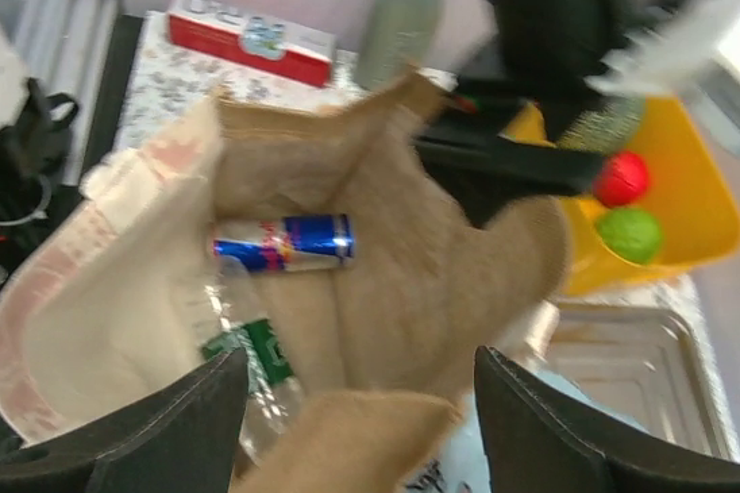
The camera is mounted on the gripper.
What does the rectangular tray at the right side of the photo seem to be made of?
It seems to be made of shiny metal.

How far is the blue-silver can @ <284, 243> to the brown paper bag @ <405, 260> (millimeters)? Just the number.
111

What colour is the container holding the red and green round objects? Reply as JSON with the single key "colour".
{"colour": "yellow"}

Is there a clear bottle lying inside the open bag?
Yes, there is.

